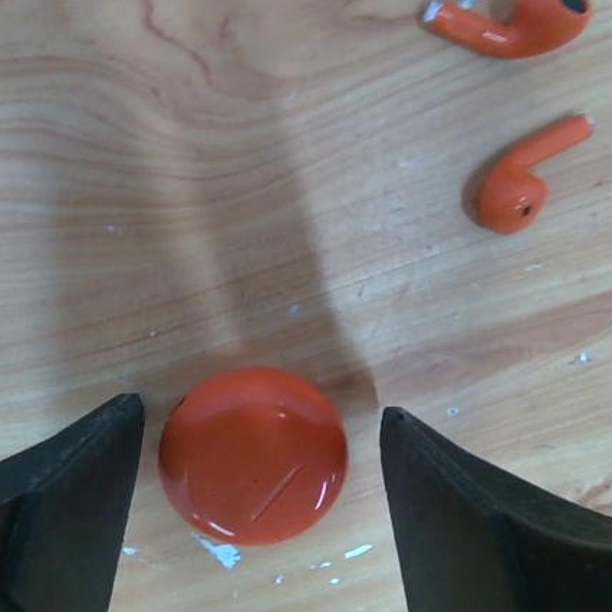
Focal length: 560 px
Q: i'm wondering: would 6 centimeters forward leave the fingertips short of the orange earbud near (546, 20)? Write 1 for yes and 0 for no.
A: 0
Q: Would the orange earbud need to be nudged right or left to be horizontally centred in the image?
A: left
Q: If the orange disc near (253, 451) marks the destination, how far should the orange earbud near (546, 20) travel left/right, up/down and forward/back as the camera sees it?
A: left: 6.1 centimeters, down: 9.3 centimeters, forward: 2.2 centimeters
